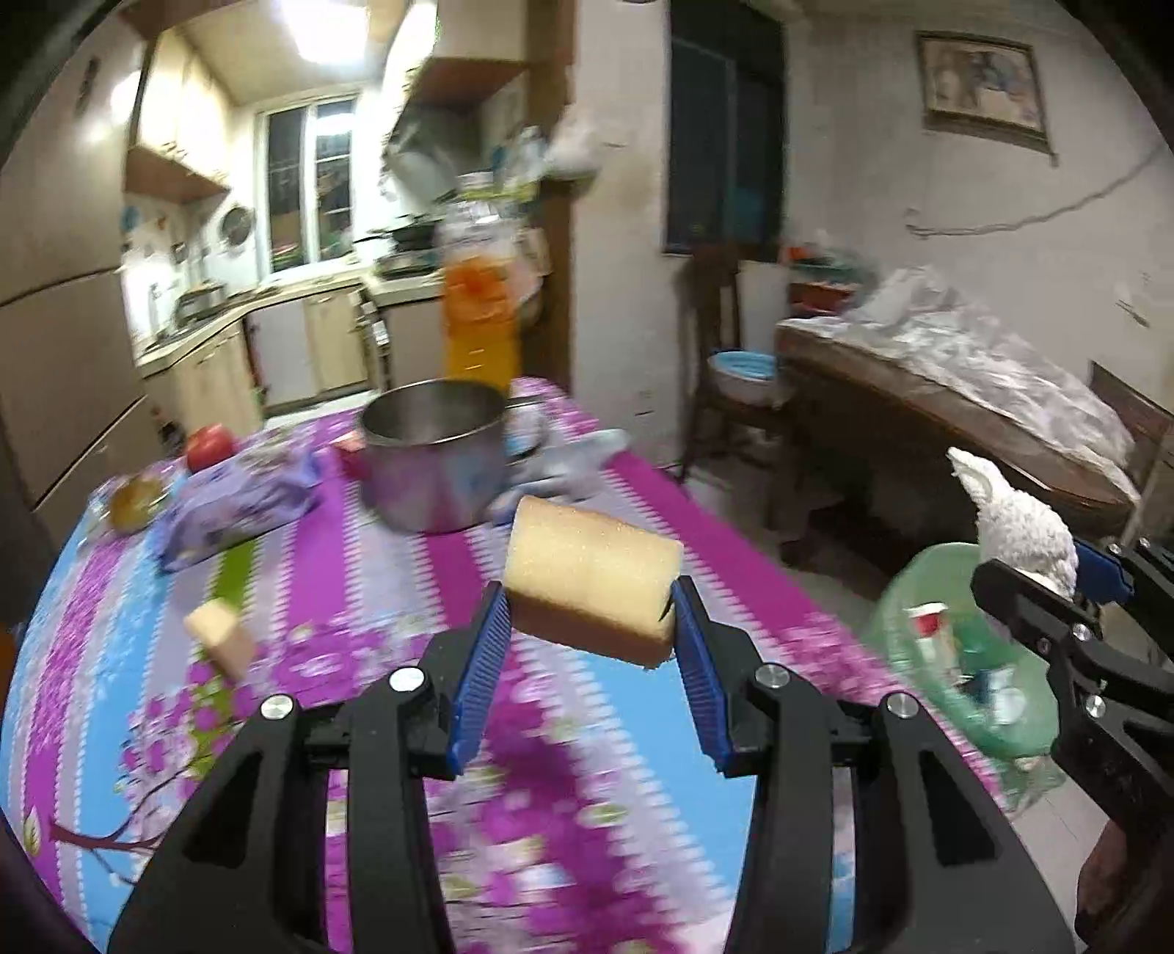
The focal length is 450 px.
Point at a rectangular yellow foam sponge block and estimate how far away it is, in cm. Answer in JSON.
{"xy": [591, 580], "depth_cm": 11.9}
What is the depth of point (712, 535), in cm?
37.3
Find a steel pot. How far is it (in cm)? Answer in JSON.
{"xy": [434, 462], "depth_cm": 32.9}
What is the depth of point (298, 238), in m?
2.424
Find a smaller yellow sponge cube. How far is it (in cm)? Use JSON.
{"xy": [221, 638], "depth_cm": 19.8}
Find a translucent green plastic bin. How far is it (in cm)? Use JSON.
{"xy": [947, 587], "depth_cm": 35.7}
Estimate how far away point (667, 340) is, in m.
1.638
